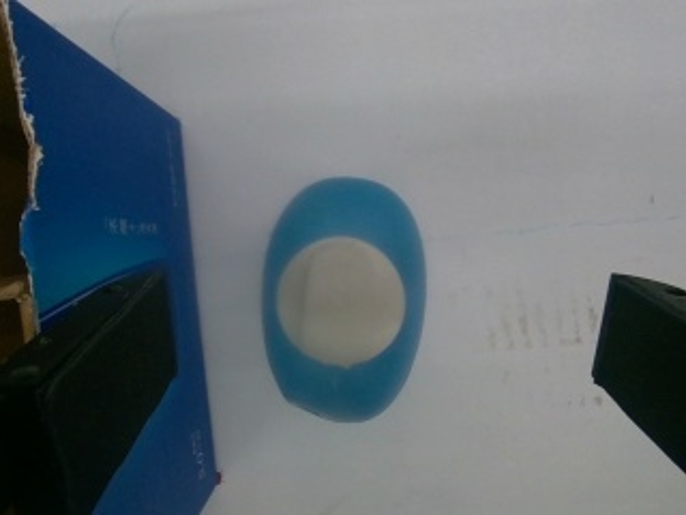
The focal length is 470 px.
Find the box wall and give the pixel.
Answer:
(108, 194)

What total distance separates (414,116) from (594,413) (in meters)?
0.235

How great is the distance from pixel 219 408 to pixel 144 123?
192 millimetres

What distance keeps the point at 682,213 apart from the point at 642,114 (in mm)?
71

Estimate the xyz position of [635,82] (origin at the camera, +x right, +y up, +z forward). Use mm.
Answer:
(194, 116, 310)

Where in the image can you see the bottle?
(344,299)

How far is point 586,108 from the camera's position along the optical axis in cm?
31.0

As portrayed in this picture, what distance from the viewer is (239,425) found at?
0.320 meters

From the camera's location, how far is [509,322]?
31.5 cm

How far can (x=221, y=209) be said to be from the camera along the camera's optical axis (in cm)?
31.5

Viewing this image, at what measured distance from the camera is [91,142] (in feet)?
0.625

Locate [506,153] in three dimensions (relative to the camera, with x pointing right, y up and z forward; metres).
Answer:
(0.109, 0.069, 0.311)

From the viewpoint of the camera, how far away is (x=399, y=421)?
319 millimetres

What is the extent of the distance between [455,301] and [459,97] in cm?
13.6

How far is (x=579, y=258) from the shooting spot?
0.313m

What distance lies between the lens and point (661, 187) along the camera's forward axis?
1.023ft
